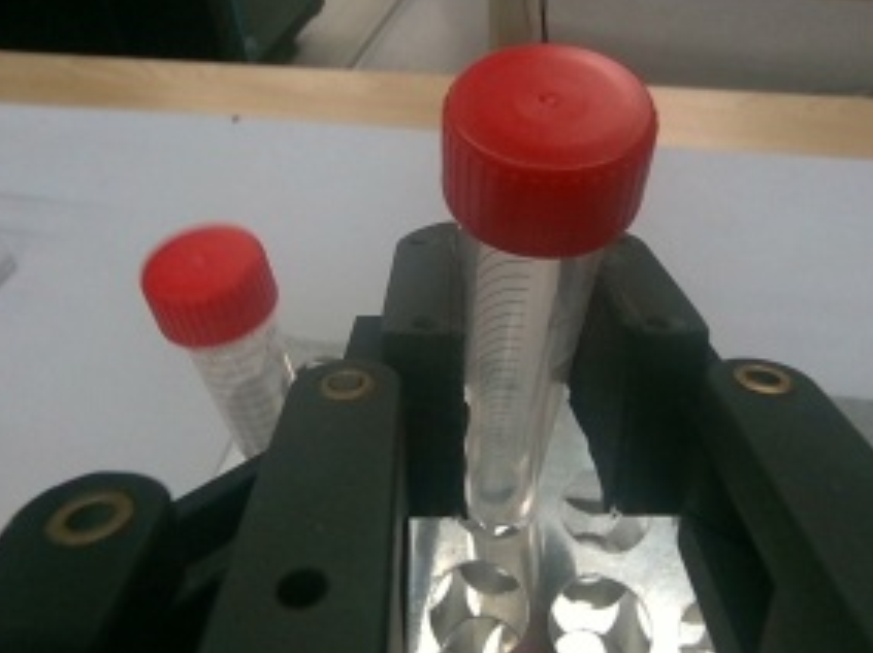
To grasp the red cap near (552, 122), the gripper must open about 0.020 meters.
In this image, the depth of the red cap near (552, 122) is roughly 0.062 meters.
